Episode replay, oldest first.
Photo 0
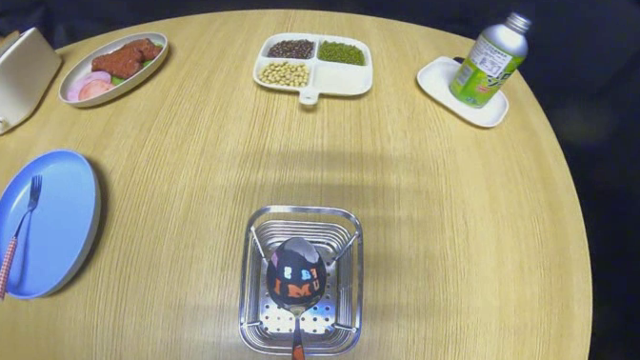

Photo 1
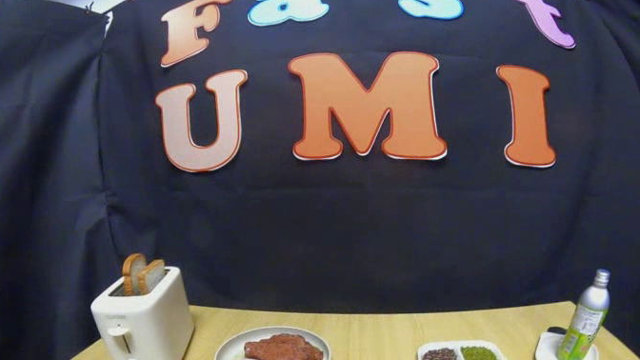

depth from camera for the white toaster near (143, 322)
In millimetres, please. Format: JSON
{"result_mm": 375}
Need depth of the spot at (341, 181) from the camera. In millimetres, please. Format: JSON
{"result_mm": 729}
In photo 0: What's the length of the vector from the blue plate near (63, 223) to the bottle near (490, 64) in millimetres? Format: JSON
{"result_mm": 577}
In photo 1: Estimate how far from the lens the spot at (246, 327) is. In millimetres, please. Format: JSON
{"result_mm": 592}
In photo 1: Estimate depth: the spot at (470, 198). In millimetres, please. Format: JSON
{"result_mm": 669}
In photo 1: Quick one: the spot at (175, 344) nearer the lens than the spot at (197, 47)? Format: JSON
{"result": true}
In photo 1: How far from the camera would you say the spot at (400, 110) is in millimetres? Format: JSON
{"result_mm": 693}
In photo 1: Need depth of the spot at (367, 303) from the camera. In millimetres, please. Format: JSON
{"result_mm": 725}
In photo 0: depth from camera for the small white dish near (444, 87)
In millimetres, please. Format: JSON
{"result_mm": 433}
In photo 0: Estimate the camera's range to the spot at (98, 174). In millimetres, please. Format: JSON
{"result_mm": 329}
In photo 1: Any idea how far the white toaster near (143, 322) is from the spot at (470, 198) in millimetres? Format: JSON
{"result_mm": 718}
